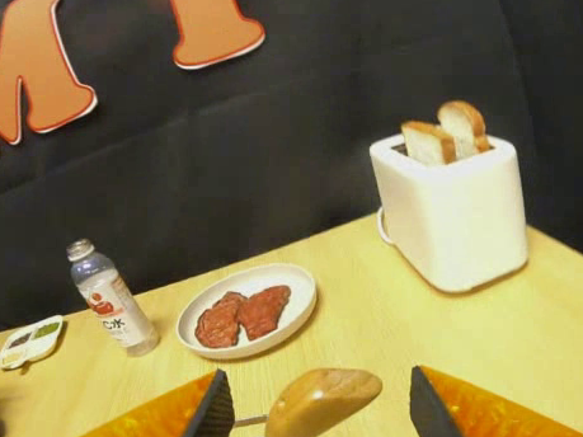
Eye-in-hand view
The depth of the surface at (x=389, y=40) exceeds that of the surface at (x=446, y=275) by 23 centimeters.
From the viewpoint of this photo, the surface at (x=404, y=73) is 66 centimeters away.
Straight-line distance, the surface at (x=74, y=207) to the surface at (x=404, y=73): 66 centimeters.
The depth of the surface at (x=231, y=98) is 65 centimeters.
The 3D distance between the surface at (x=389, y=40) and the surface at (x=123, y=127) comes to 49 centimeters.
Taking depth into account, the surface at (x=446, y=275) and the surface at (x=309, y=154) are 38 centimeters apart.
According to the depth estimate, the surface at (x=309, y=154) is 70 centimeters from the camera.
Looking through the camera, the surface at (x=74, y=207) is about 68 centimeters away.
